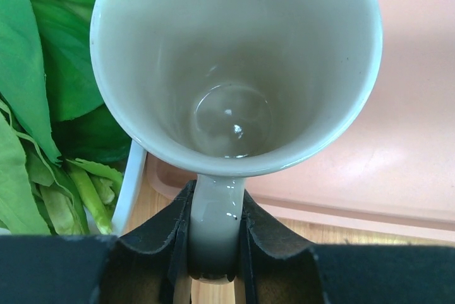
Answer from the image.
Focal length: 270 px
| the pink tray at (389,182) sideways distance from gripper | Right by 13.7 centimeters |
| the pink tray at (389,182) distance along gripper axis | 3.7 centimeters |
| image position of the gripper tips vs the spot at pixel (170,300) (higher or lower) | Higher |
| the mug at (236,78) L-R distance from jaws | Right by 1.5 centimeters |
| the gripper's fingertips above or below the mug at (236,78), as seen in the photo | Below |
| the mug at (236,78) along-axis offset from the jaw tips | 7.7 centimeters |
